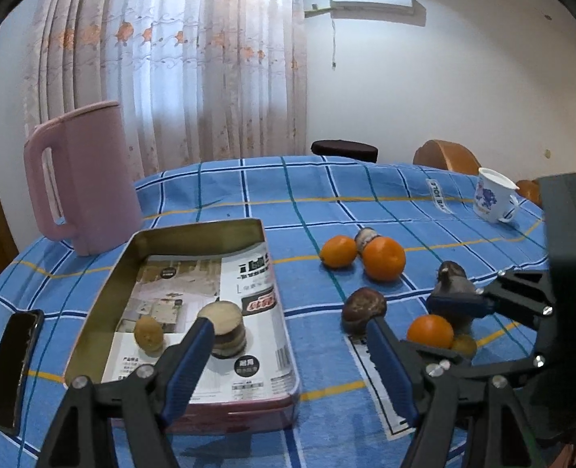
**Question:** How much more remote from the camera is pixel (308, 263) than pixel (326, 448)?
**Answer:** Approx. 165 millimetres.

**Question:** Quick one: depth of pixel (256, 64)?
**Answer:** Approx. 1498 millimetres.

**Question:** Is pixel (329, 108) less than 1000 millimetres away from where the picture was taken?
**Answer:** No.

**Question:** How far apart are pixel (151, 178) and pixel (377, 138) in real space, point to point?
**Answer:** Approx. 2437 millimetres.

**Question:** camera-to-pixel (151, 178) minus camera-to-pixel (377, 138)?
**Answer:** Approx. -1923 millimetres.

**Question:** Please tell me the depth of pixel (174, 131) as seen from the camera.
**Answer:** Approx. 1075 millimetres.

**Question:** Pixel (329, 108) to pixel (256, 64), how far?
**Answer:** Approx. 1085 millimetres.

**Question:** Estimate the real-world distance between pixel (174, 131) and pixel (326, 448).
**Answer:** Approx. 1307 millimetres.

